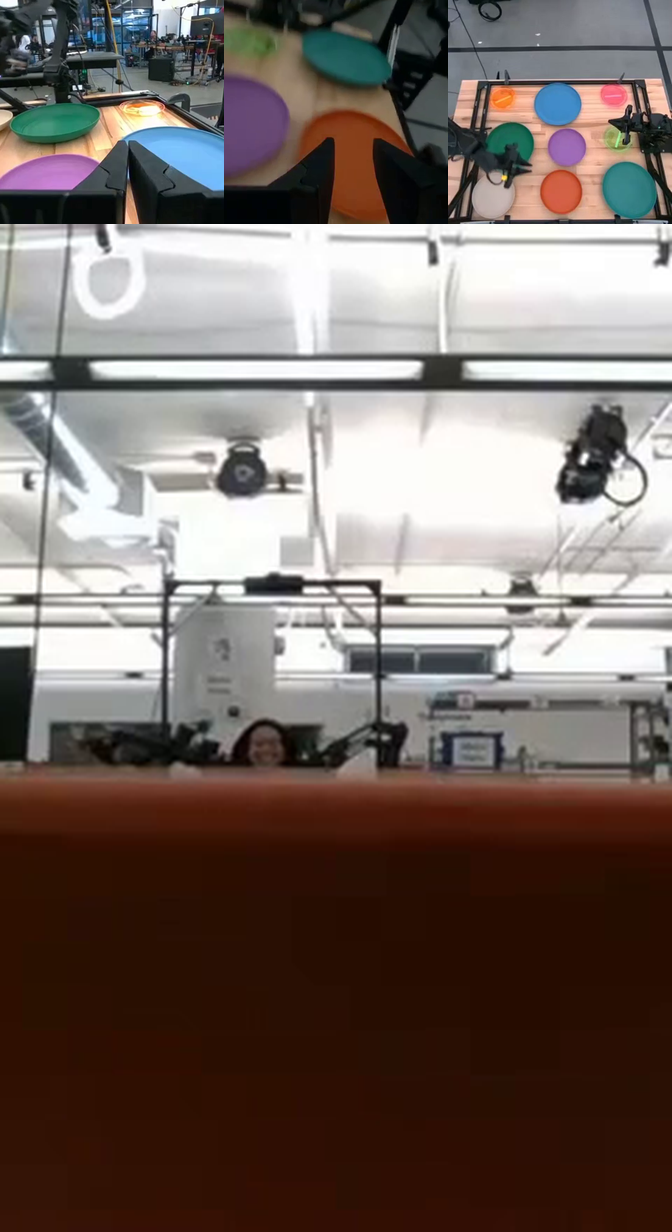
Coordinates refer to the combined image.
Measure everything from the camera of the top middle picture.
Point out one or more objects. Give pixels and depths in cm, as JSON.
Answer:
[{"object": "orange-red plate", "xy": [354, 149], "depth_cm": 35.1}]

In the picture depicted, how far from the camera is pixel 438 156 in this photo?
1.088 feet

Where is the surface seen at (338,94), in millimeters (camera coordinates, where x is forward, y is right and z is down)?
(468, 5, -41)

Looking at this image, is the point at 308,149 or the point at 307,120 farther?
the point at 307,120

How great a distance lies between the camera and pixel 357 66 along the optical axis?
56.9cm

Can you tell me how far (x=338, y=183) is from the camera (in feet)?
0.974

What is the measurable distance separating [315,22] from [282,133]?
1.623 feet

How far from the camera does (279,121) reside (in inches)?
13.87

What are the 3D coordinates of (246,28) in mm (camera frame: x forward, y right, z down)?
(561, -248, -232)

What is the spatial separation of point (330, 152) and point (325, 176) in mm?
15

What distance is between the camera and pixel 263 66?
46.0cm

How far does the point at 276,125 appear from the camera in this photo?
0.346 meters

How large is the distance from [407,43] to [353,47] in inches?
118.08

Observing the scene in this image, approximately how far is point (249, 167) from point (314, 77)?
270 mm

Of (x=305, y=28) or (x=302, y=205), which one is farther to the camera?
(x=305, y=28)

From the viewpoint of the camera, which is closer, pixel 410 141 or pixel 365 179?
pixel 365 179

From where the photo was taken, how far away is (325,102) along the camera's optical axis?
0.435m

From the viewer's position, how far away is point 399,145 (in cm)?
36.9
